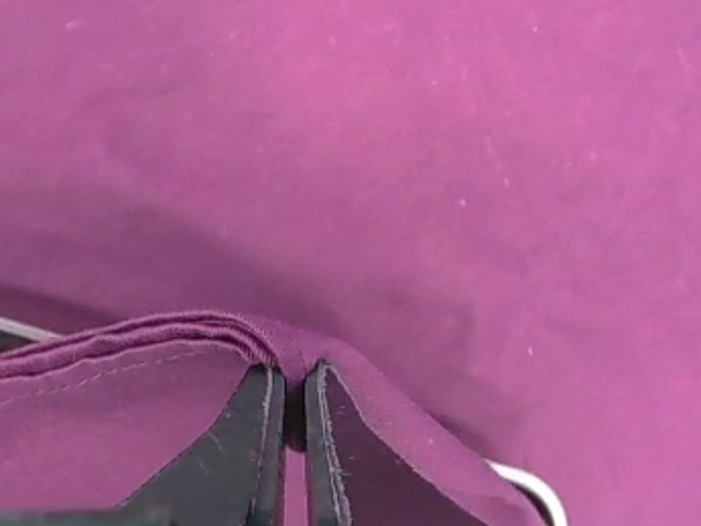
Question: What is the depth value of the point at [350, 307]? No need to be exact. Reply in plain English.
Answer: The point at [350, 307] is at a depth of 28 centimetres.

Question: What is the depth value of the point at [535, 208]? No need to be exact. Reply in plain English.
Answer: The point at [535, 208] is at a depth of 29 centimetres.

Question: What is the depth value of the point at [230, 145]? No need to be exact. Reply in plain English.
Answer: The point at [230, 145] is at a depth of 26 centimetres.

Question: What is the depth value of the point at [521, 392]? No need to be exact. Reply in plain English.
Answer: The point at [521, 392] is at a depth of 30 centimetres.

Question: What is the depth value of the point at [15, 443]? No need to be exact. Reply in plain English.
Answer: The point at [15, 443] is at a depth of 20 centimetres.

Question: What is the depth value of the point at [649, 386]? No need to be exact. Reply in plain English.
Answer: The point at [649, 386] is at a depth of 32 centimetres.

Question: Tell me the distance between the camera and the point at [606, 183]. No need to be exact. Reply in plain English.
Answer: Relative to the camera, the point at [606, 183] sits at a depth of 29 centimetres.

